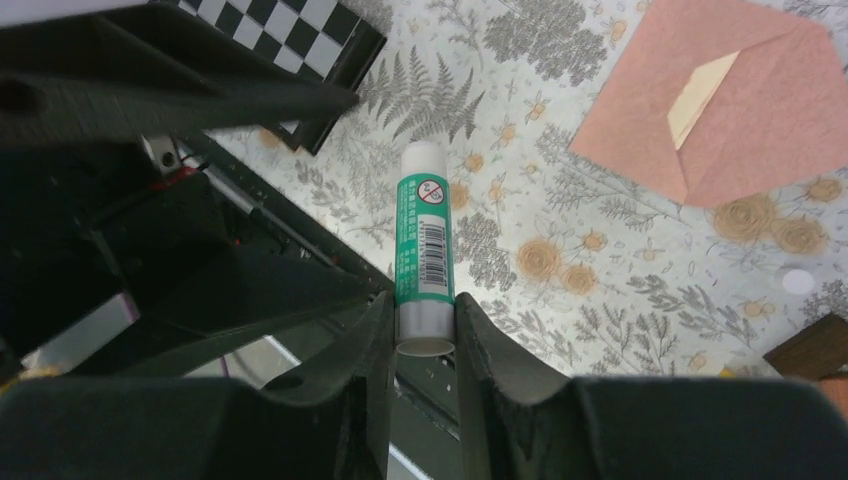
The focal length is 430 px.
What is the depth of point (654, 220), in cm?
38.1
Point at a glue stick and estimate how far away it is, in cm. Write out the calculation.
Position in the image: (422, 232)
Edges: (396, 249), (450, 248)
Size in pixels = sqrt((450 - 396)^2 + (249 - 248)^2) = 54 px
Physical size: about 1.7 cm
Distance = focal length * physical size / size in pixels = 430 * 1.7 / 54 = 13.5 cm
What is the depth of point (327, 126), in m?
0.497
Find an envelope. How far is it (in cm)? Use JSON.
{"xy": [716, 122], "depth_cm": 36.0}
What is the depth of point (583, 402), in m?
0.035
